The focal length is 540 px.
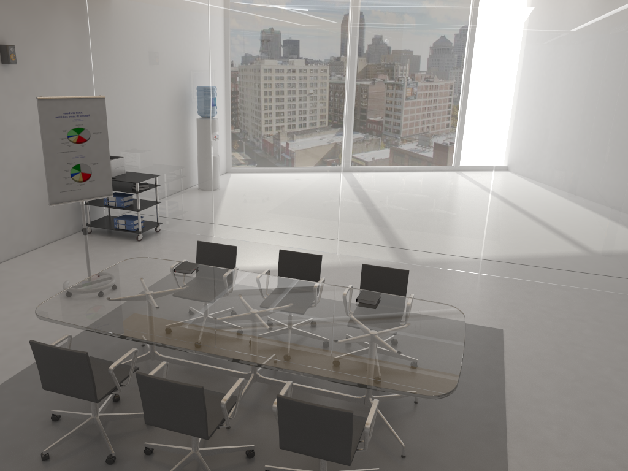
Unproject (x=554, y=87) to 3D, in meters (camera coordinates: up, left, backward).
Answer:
(1.65, -2.68, -6.07)

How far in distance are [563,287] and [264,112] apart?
436 centimetres

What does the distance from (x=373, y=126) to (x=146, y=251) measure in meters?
3.41

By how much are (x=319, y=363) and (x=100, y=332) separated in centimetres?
152

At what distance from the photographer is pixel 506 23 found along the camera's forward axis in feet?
19.8

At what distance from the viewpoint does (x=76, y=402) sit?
4085mm

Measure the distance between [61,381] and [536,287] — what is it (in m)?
5.31

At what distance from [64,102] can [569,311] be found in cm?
568

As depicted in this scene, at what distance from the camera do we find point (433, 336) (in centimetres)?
376

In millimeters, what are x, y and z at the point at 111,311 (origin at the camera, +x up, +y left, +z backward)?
(-554, 1472, -3948)

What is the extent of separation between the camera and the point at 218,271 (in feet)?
15.6

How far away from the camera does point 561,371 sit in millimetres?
4755

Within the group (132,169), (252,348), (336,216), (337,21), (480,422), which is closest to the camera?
(252,348)

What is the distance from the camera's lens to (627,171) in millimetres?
6089

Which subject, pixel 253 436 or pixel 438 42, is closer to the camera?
pixel 253 436

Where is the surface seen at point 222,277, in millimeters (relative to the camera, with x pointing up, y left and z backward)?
(-358, 782, -4636)

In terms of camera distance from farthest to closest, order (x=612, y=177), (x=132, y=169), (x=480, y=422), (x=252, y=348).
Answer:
(x=132, y=169) → (x=612, y=177) → (x=480, y=422) → (x=252, y=348)

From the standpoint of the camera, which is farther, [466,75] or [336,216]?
[336,216]

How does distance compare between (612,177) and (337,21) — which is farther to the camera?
(337,21)

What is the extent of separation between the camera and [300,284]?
456 centimetres

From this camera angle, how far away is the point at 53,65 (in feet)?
23.3

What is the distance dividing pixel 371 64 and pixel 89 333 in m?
4.37

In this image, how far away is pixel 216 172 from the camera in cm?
765
